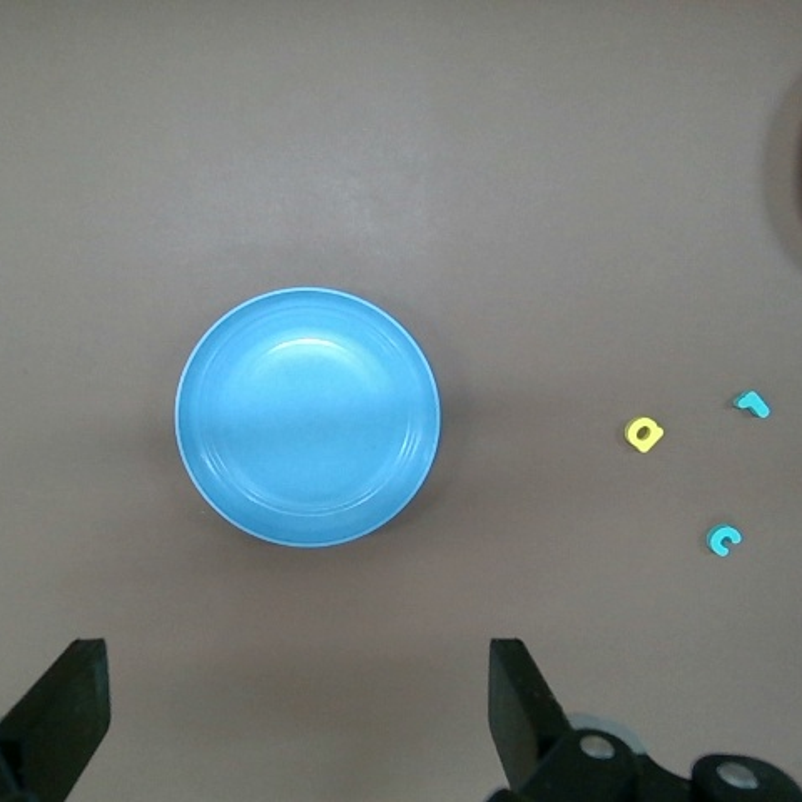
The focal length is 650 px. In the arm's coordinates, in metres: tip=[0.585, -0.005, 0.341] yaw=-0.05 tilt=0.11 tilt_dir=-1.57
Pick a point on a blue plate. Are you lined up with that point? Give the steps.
Blue plate: at (308, 400)
Going straight down, the gripper lands at: (325, 403)
Offset right in the image ≈ -0.013 m
Offset up in the image ≈ 0.002 m
Image right, in the arm's axes = (cos(yaw), sin(yaw)) = (cos(-0.05), sin(-0.05)) = (0.999, -0.050)
Image up, in the arm's axes = (-sin(yaw), cos(yaw)) = (0.050, 0.999)
Move = offset right · image right + offset up · image up = -0.013 · (0.999, -0.050) + 0.002 · (0.050, 0.999) = (-0.013, 0.003) m
New position = tip + move = (0.585, -0.005) + (-0.013, 0.003) = (0.572, -0.002) m
Length of the move = √((-0.013)² + 0.003²) = 0.013 m
Lined up (within 0.02 m)? 0.013 < 0.02, so yes
